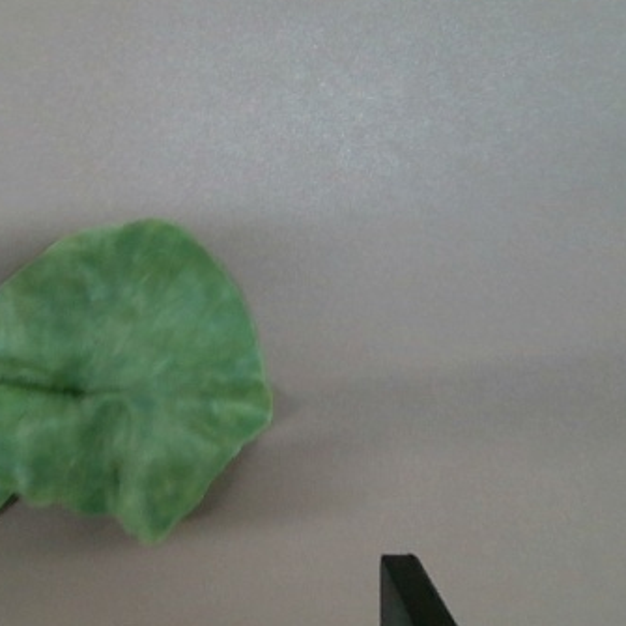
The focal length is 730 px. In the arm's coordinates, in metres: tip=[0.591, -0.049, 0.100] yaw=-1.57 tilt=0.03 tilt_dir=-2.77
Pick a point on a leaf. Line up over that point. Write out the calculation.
Leaf: pixel (111, 389)
Going straight down, the gripper lands at: (181, 430)
Gap right in the picture ≈ -0.025 m
Gap up in the picture ≈ 0.015 m
Picture right, in the arm's axes = (cos(yaw), sin(yaw)) = (cos(-1.57), sin(-1.57)) = (0.001, -1.000)
Picture up, in the arm's axes = (-sin(yaw), cos(yaw)) = (1.000, 0.001)
Move = gap right × picture right + gap up × picture up = -0.025 × (0.001, -1.000) + 0.015 × (1.000, 0.001) = (0.015, 0.025) m
Goal = tip + move = (0.591, -0.049) + (0.015, 0.025) = (0.606, -0.024) m
Length of the move = √(0.015² + 0.025²) = 0.029 m
Lined up before moving (within 0.02 m)? 0.029 ≥ 0.02, so no
